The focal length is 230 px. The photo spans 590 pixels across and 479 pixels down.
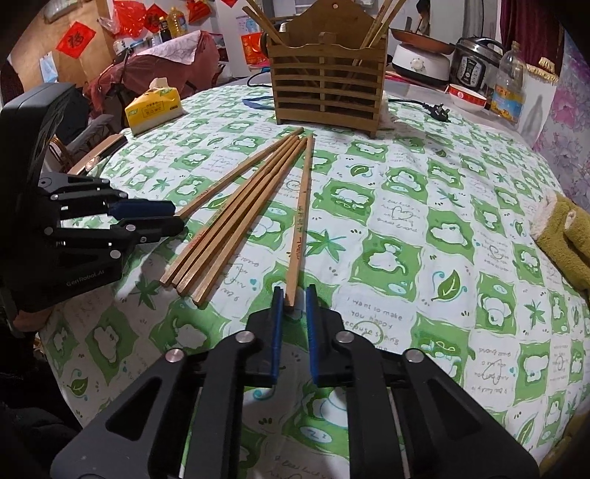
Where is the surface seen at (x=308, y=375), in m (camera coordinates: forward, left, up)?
(0.097, -0.007, -0.069)

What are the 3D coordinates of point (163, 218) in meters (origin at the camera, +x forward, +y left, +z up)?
(0.150, 0.099, 0.013)

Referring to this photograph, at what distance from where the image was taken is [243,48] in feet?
4.962

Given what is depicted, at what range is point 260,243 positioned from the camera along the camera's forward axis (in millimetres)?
154

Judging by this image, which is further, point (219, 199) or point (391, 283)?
point (219, 199)

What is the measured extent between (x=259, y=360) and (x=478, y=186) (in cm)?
26.2

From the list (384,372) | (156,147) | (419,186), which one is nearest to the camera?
(384,372)

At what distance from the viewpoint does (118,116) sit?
1387mm

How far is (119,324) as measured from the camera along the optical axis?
0.110m

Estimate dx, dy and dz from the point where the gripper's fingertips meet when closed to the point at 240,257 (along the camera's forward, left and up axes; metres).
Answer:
(0.019, 0.037, 0.022)

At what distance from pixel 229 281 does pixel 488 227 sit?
21.6 cm

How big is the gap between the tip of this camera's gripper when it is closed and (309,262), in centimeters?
2.4

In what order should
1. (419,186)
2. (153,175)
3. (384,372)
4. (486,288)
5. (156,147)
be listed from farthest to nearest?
1. (156,147)
2. (153,175)
3. (419,186)
4. (486,288)
5. (384,372)

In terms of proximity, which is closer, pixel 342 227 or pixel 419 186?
pixel 342 227

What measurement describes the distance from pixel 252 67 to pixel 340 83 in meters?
1.962

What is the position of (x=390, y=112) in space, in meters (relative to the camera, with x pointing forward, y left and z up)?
(0.303, -0.152, 0.197)

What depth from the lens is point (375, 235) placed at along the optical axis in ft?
0.499

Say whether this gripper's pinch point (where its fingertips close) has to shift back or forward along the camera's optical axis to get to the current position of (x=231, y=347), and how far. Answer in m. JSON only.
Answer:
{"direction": "back", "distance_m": 0.060}

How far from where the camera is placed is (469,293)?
0.114 metres

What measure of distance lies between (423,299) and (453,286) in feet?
0.085

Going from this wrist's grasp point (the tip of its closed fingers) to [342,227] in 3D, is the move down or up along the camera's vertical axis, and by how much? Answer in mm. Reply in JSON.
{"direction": "up", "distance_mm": 42}

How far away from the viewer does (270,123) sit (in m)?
0.295

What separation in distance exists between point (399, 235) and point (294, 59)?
24.0cm

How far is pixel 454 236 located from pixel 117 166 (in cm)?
43.3

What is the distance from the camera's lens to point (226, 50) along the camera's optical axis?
190.1 cm

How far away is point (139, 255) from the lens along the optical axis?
149 millimetres

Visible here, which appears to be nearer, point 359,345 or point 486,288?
point 359,345
